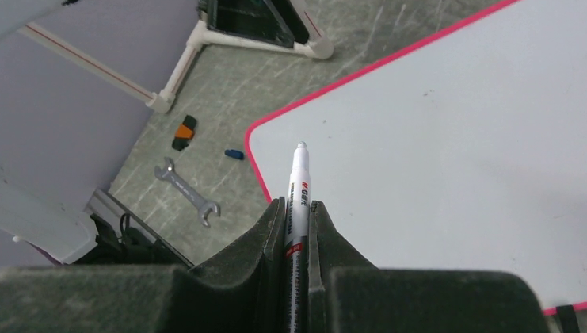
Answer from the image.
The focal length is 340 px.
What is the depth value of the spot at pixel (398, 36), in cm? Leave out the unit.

53.7

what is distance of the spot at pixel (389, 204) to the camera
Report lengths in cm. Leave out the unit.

34.7

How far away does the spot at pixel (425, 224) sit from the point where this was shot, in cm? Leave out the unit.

33.8

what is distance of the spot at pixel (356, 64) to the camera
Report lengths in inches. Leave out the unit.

22.2

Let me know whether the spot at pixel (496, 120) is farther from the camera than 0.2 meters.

Yes

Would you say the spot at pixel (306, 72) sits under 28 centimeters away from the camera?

No

